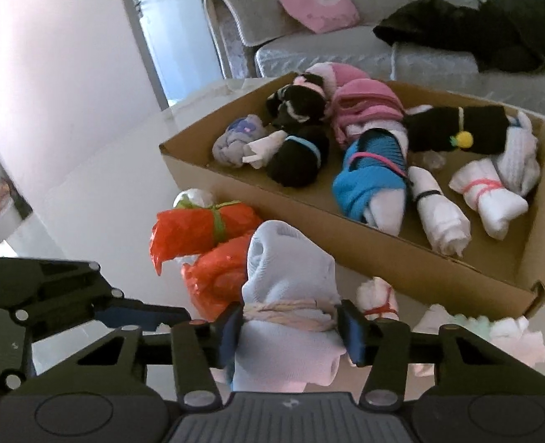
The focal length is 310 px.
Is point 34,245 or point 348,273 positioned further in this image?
point 34,245

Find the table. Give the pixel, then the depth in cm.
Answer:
[98,187], 38.6 cm

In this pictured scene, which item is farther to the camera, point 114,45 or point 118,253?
point 114,45

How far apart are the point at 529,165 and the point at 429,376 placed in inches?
6.83

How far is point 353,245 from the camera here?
6.80 inches

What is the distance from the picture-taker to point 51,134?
113.8 centimetres

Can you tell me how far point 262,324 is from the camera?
115mm

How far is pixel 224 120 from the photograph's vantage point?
337 mm

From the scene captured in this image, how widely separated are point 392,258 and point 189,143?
24.1 cm

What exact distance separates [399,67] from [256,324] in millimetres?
1084

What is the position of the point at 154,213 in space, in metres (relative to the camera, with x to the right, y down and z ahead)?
(-0.121, -0.009, 0.299)

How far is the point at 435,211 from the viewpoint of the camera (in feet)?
0.572

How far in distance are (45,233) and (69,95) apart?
3.961 ft

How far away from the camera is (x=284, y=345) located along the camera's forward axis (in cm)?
11.0

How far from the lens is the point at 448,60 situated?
2.659 feet

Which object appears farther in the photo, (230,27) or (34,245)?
(230,27)

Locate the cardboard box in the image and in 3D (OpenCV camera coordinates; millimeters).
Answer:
(417, 261), at (73, 20, 142)

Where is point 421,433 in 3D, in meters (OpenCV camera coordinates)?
(0.026, 0.037, 0.040)

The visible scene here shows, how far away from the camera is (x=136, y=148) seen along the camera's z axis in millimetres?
454
